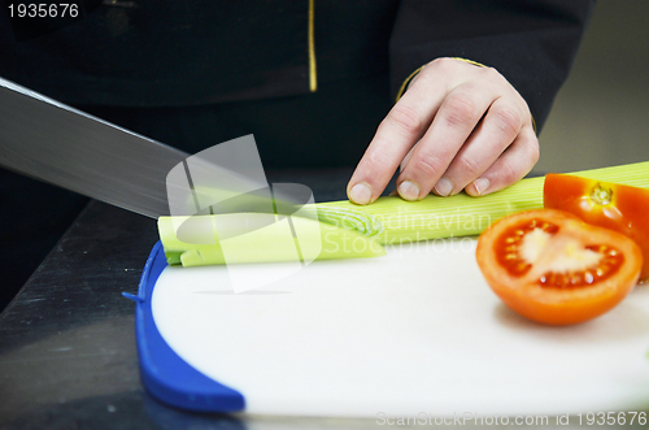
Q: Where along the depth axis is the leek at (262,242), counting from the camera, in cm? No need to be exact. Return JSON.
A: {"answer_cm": 32}
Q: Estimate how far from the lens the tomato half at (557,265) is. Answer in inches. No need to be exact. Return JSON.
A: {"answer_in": 10}
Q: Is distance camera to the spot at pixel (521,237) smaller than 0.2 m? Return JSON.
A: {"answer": false}
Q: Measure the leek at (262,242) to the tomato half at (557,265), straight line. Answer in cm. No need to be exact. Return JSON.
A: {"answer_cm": 14}
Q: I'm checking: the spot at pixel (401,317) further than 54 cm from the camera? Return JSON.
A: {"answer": false}
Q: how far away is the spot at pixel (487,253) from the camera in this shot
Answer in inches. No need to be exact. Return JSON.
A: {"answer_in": 11}
